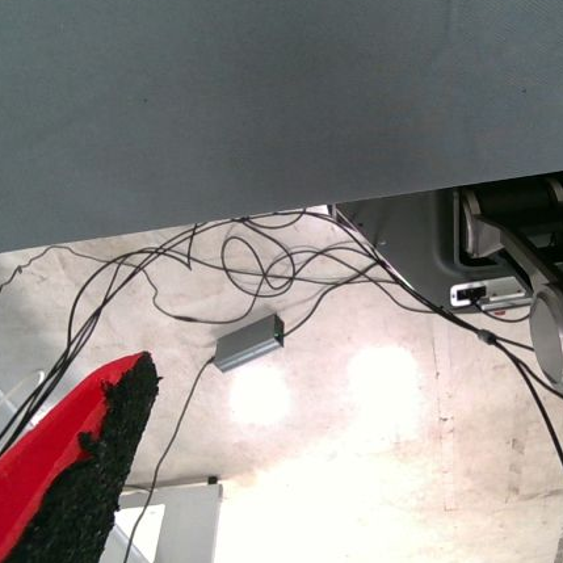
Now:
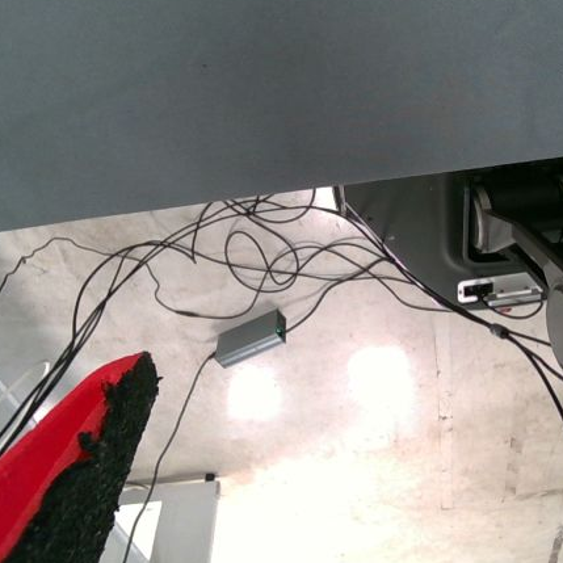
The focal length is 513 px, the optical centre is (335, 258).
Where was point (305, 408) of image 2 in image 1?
[305, 411]
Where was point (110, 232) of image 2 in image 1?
[107, 240]
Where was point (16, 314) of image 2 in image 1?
[16, 321]
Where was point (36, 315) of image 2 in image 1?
[36, 322]
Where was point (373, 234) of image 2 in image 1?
[364, 239]
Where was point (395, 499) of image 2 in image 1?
[398, 500]
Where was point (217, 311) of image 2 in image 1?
[215, 316]
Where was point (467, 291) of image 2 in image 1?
[460, 295]
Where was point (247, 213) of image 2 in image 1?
[241, 219]
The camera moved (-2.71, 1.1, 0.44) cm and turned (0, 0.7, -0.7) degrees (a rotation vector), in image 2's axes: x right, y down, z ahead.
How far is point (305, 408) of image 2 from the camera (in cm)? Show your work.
Same point in image 1: (305, 411)
Lens distortion: small
Corrected for the turn = (305, 411) rotated by (0, -0.7, 0.7) degrees = (297, 411)
Parallax in x = 297 - 305 = -8 px, too small to triangulate
Depth by eye ≈ 168.9 cm
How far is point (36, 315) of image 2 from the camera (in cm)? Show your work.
Same point in image 1: (36, 322)
Lens distortion: small
Corrected for the turn = (36, 322) rotated by (0, -0.7, 0.7) degrees = (27, 319)
Parallax in x = 27 - 36 = -9 px, too small to triangulate
Depth by eye ≈ 139.4 cm
